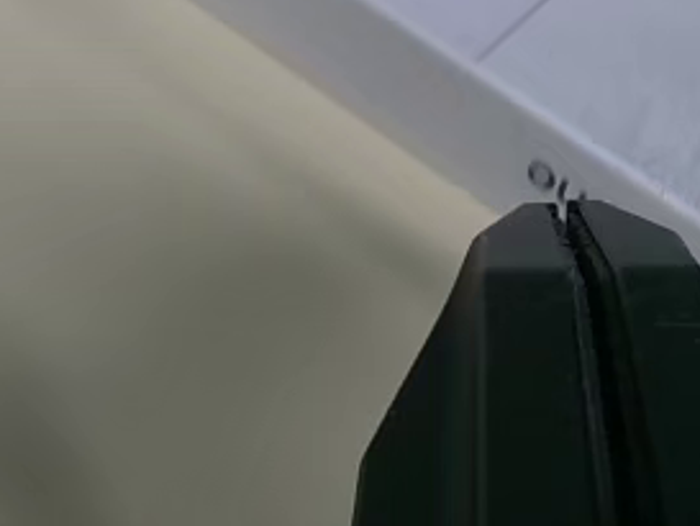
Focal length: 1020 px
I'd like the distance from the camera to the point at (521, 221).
8.9 centimetres.
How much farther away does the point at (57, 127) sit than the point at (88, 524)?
4.0 centimetres.
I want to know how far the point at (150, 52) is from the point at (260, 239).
4.5 centimetres.
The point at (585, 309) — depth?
7.3 centimetres.
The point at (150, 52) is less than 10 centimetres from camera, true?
No.
